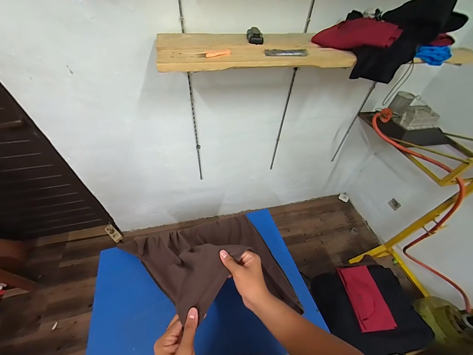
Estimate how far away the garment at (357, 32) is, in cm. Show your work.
Opposite edges: (311, 38), (402, 31)
Real span ≈ 31.2 cm
Apparent span = √((402 - 311)² + (38 - 31)²) = 91 px
Focal length ≈ 200 px
Distance from the camera = focal length · real span / apparent span = 200 · 31.2 / 91 = 68.6 cm
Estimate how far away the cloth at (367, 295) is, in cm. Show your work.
Opposite edges: (354, 266), (380, 330)
Real span ≈ 31.0 cm
Apparent span = √((380 - 354)² + (330 - 266)²) = 69 px
Distance from the camera = focal length · real span / apparent span = 200 · 31.0 / 69 = 89.9 cm
